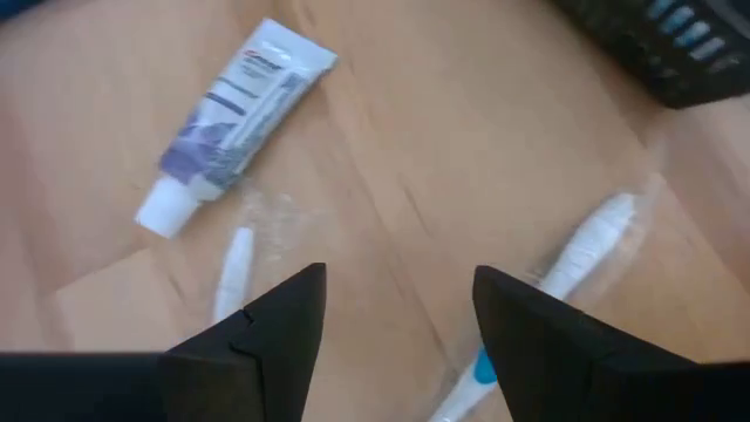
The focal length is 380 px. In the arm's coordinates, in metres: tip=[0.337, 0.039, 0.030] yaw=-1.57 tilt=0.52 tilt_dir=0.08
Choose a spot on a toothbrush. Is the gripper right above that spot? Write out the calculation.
Toothbrush: at (594, 239)
Going straight down, the gripper lands at: (402, 276)
Gap right in the image ≈ 0.073 m
Gap up in the image ≈ 0.014 m
Image right, in the arm's axes = (cos(yaw), sin(yaw)) = (cos(-1.57), sin(-1.57)) = (0.001, -1.000)
Image up, in the arm's axes = (-sin(yaw), cos(yaw)) = (1.000, 0.001)
Move = gap right × image right + gap up × image up = 0.073 × (0.001, -1.000) + 0.014 × (1.000, 0.001) = (0.014, -0.073) m
Target = tip + move = (0.337, 0.039) + (0.014, -0.073) = (0.351, -0.034) m
Length of the move = √(0.014² + (-0.073)²) = 0.074 m
Lined up (within 0.02 m)? 0.074 ≥ 0.02, so no
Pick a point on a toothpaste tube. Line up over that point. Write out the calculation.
Toothpaste tube: at (279, 62)
Going straight down, the gripper lands at: (402, 276)
Gap right in the image ≈ -0.050 m
Gap up in the image ≈ 0.086 m
Image right, in the arm's axes = (cos(yaw), sin(yaw)) = (cos(-1.57), sin(-1.57)) = (0.001, -1.000)
Image up, in the arm's axes = (-sin(yaw), cos(yaw)) = (1.000, 0.001)
Move = gap right × image right + gap up × image up = -0.050 × (0.001, -1.000) + 0.086 × (1.000, 0.001) = (0.086, 0.050) m
Target = tip + move = (0.337, 0.039) + (0.086, 0.050) = (0.423, 0.089) m
Length of the move = √(0.086² + 0.050²) = 0.099 m
Lined up before moving (within 0.02 m)? 0.099 ≥ 0.02, so no
